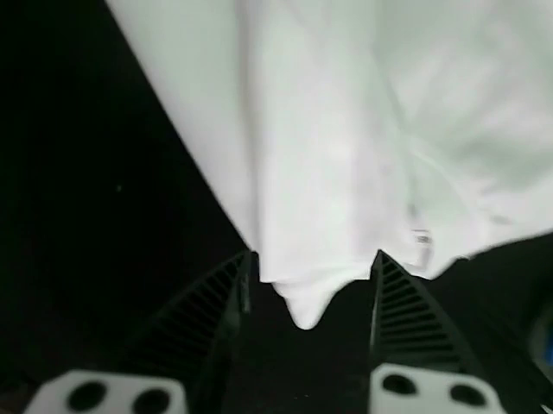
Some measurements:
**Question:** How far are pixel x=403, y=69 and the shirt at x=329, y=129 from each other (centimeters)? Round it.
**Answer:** Best guess: 4 cm.

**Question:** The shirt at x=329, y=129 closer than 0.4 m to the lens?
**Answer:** Yes

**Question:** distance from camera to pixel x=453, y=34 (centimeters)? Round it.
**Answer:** Close to 16 cm.

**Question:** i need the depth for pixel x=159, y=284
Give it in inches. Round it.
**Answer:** Pixel x=159, y=284 sits about 9 in away.

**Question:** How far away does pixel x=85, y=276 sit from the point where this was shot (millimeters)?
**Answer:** 221 mm or so.

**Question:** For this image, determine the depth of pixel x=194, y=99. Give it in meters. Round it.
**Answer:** 0.16 m.

